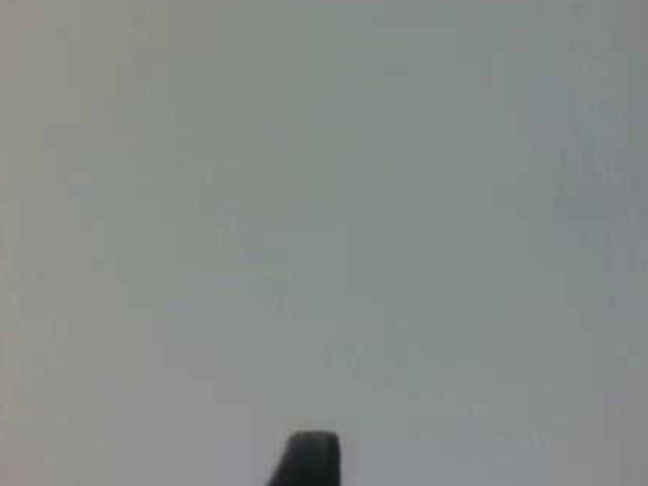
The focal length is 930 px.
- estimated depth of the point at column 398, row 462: 42 cm
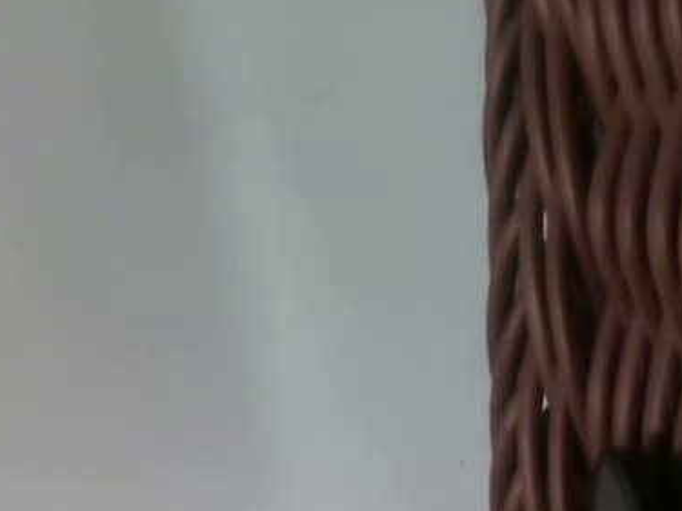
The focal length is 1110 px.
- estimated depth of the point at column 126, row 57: 40 cm
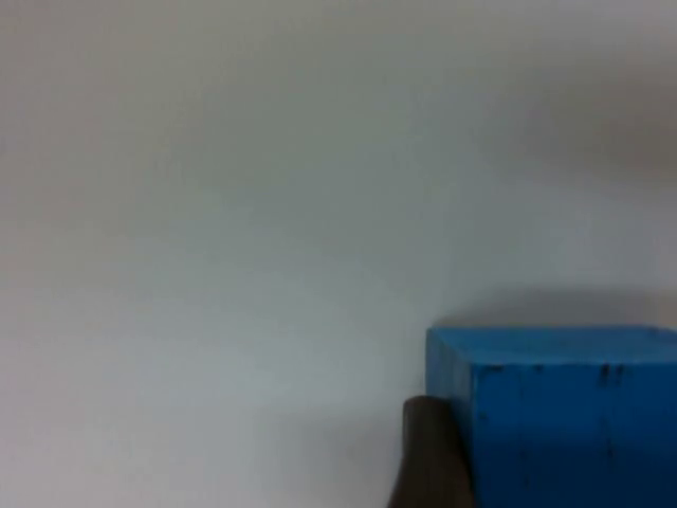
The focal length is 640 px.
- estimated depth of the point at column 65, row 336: 14 cm
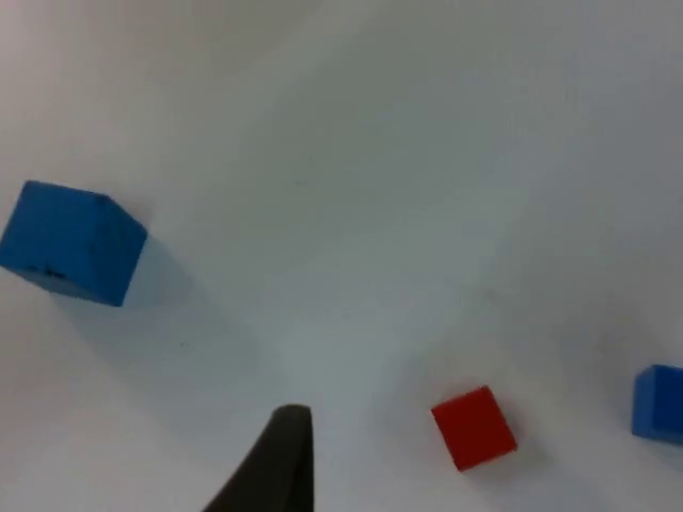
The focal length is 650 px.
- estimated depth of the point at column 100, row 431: 35 cm
